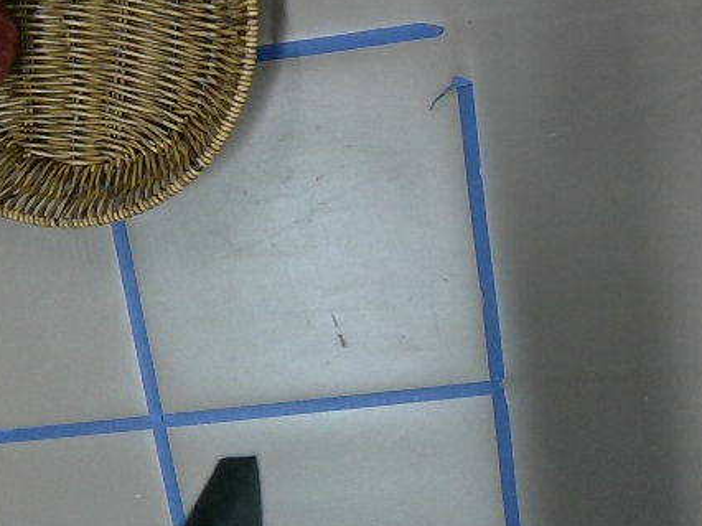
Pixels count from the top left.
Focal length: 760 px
is pixel (117, 485) more distant from the lens than pixel (617, 20)
(Y/N)
Y
Estimate the distance that separates pixel (271, 307) and pixel (617, 20).
28.2 cm
What's the distance from my viewpoint to pixel (669, 498)?
50.2 cm
What's the depth of pixel (88, 12) in this frame?
47.0 cm
If I drew a straight line from pixel (603, 287) to pixel (88, 12), how long would it be?
36.1 cm
